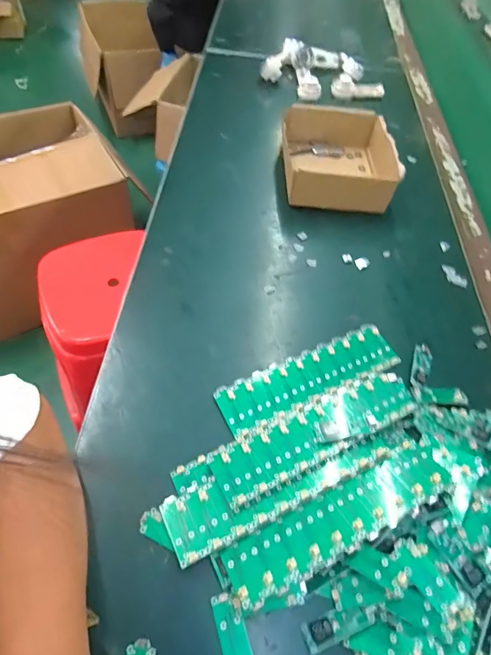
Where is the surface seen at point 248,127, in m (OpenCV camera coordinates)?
(0.005, -0.325, 0.678)

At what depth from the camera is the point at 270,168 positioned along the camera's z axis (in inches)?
23.86

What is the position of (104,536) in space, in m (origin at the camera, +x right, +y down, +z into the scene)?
(-0.106, 0.156, 0.312)

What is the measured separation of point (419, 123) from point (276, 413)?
58.5 centimetres

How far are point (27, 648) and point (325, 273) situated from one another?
1.357 ft

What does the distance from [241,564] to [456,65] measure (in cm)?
126.4

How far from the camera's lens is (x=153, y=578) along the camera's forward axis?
0.982 ft

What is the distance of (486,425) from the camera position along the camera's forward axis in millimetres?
370

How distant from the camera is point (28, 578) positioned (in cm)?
25.3

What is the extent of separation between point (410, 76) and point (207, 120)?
0.422 m

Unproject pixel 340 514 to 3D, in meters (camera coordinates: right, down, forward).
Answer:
(0.072, 0.141, 0.314)

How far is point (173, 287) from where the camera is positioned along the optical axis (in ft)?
1.557

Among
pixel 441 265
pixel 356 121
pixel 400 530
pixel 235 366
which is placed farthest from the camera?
pixel 356 121

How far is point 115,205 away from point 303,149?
1.987 ft

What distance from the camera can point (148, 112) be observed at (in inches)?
73.20

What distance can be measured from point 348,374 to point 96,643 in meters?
0.289

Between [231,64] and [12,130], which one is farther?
[12,130]

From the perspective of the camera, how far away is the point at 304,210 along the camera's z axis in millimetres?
560

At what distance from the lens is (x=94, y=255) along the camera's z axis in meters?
0.881

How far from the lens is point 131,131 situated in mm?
1900

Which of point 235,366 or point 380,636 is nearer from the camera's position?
point 380,636

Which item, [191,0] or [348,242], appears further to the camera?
[191,0]

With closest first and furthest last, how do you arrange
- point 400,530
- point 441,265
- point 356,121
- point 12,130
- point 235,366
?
point 400,530
point 235,366
point 441,265
point 356,121
point 12,130
